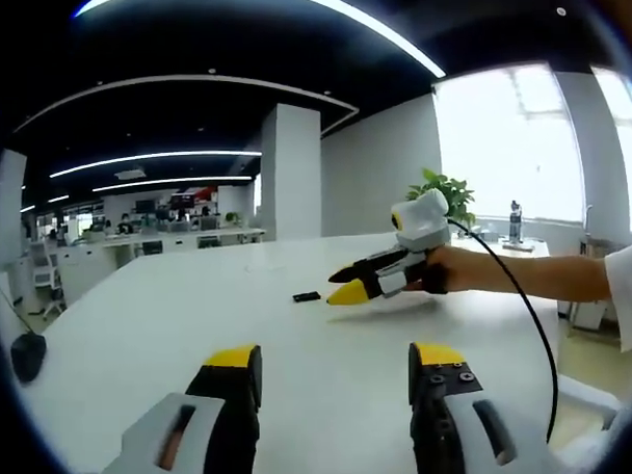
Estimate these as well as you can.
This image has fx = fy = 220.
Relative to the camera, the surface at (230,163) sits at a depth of 503.7 cm.
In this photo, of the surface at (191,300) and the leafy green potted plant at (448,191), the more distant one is the leafy green potted plant at (448,191).
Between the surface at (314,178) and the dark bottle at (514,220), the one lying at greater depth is the surface at (314,178).
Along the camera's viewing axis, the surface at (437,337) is 19.5 cm out.
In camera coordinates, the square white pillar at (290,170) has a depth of 299.9 cm.
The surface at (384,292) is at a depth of 27.0 cm.
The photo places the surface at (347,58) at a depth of 189.9 cm.
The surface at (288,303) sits 32.0 cm from the camera.
